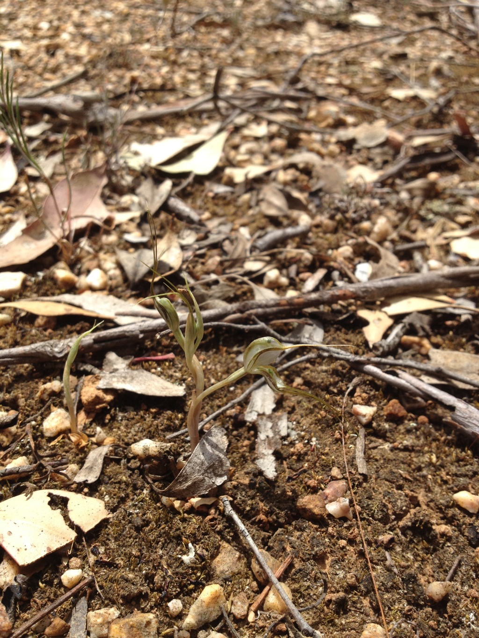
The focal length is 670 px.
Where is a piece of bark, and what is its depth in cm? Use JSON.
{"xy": [361, 452], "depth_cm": 26.8}
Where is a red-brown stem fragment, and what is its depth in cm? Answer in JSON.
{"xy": [270, 584], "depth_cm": 23.3}
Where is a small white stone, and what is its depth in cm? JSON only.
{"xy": [205, 607], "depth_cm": 22.4}
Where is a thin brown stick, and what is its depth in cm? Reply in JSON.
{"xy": [92, 571], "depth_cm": 22.9}
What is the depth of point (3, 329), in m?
0.296
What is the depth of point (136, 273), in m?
0.324
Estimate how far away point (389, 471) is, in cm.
26.5
